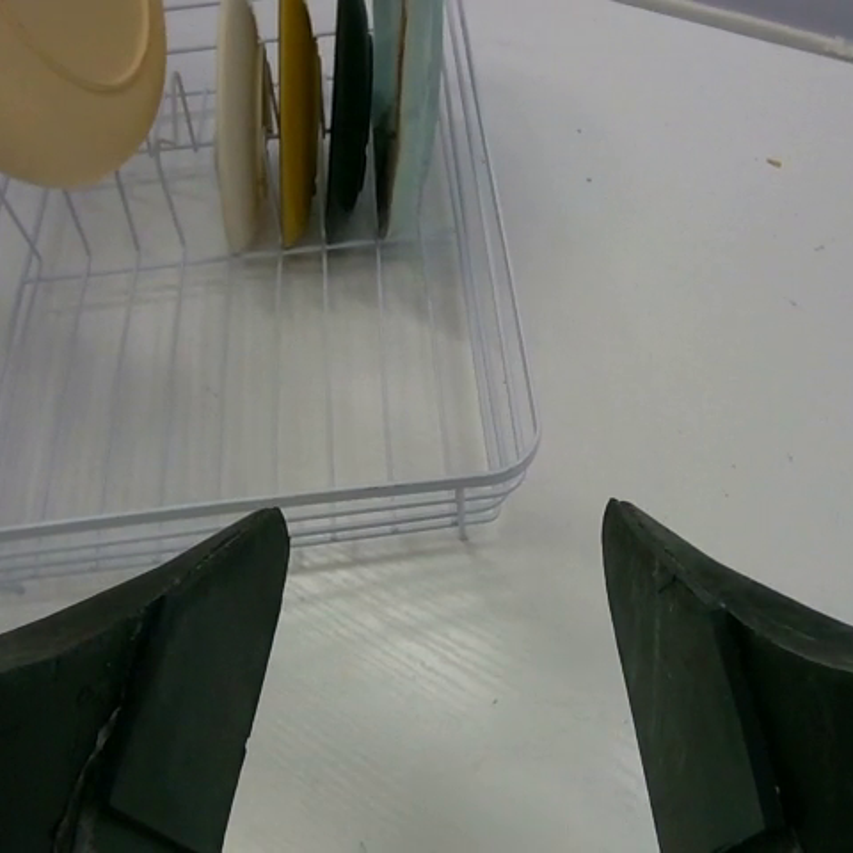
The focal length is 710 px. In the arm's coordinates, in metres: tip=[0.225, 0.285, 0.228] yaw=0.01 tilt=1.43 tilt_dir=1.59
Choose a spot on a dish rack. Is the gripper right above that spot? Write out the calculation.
Dish rack: pixel (493, 356)
Where the gripper would land: (490, 708)
Offset right in the image ≈ 0.006 m
Offset up in the image ≈ 0.194 m
Image right, in the arm's axes = (cos(yaw), sin(yaw)) = (cos(0.01), sin(0.01)) = (1.000, 0.010)
Image up, in the arm's axes = (-sin(yaw), cos(yaw)) = (-0.010, 1.000)
Move = offset right · image right + offset up · image up = 0.006 · (1.000, 0.010) + 0.194 · (-0.010, 1.000) = (0.004, 0.194) m
New position = tip + move = (0.225, 0.285) + (0.004, 0.194) = (0.229, 0.479) m
Distance to move = √(0.004² + 0.194²) = 0.194 m
Lined up (within 0.02 m)? 0.194 ≥ 0.02, so no
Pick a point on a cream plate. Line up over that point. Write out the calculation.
Cream plate: pixel (237, 125)
Where the gripper would land: (490, 708)
Offset right in the image ≈ -0.114 m
Offset up in the image ≈ 0.251 m
Image right, in the arm's axes = (cos(yaw), sin(yaw)) = (cos(0.01), sin(0.01)) = (1.000, 0.010)
Image up, in the arm's axes = (-sin(yaw), cos(yaw)) = (-0.010, 1.000)
Move = offset right · image right + offset up · image up = -0.114 · (1.000, 0.010) + 0.251 · (-0.010, 1.000) = (-0.117, 0.250) m
New position = tip + move = (0.225, 0.285) + (-0.117, 0.250) = (0.108, 0.535) m
Distance to move = √((-0.117)² + 0.250²) = 0.276 m
Lined up already (within 0.02 m)? 0.276 ≥ 0.02, so no
